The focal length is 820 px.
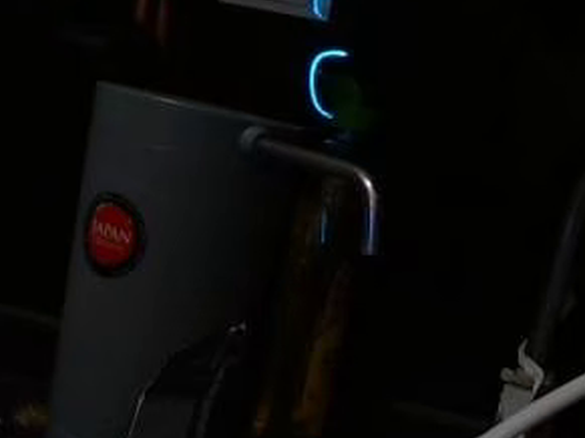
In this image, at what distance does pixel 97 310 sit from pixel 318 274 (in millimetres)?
136

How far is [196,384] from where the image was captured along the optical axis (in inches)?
3.48

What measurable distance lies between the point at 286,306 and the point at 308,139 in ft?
0.350

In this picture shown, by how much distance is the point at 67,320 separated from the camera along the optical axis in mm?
500

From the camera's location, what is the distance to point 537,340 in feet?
1.717

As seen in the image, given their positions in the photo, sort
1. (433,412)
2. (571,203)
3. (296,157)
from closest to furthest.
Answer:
1. (296,157)
2. (571,203)
3. (433,412)

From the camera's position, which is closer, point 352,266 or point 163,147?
point 163,147

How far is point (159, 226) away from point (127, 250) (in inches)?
0.91

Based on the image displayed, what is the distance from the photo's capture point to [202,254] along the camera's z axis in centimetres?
46.4

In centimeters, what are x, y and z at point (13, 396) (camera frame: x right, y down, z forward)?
(-20.1, 12.8, 59.7)

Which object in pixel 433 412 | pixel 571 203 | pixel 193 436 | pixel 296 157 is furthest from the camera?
pixel 433 412

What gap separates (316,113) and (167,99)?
0.160 metres

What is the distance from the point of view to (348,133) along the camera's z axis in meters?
0.528

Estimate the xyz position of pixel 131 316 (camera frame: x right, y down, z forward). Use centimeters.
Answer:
(-9.1, 5.5, 46.8)

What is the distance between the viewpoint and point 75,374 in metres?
0.491

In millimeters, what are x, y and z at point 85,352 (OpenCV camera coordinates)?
(-121, 78, 485)

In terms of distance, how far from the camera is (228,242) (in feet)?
1.541

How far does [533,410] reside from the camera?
0.419 m

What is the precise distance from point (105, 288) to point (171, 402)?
1.300 feet

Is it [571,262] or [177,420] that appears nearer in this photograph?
[177,420]

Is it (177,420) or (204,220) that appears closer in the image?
(177,420)

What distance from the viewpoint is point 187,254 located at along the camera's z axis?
1.516 ft

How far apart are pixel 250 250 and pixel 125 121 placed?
0.333ft
